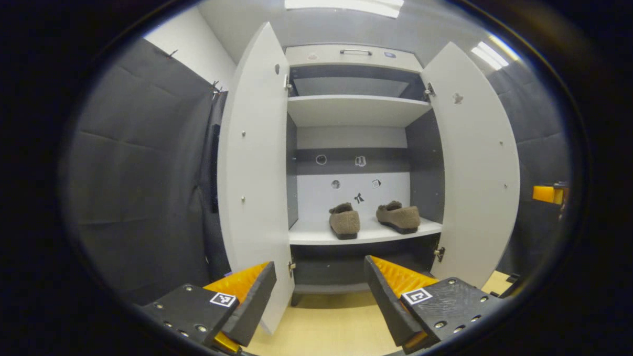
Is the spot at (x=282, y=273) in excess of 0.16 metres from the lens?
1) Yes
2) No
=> 1
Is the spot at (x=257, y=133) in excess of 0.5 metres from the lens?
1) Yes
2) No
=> 2
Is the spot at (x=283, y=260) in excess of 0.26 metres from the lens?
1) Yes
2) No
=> 1
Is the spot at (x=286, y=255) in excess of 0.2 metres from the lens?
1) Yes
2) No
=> 1
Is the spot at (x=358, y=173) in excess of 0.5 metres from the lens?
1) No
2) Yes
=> 2
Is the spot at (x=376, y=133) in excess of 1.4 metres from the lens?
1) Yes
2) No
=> 2
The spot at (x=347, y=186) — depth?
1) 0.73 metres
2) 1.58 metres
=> 1
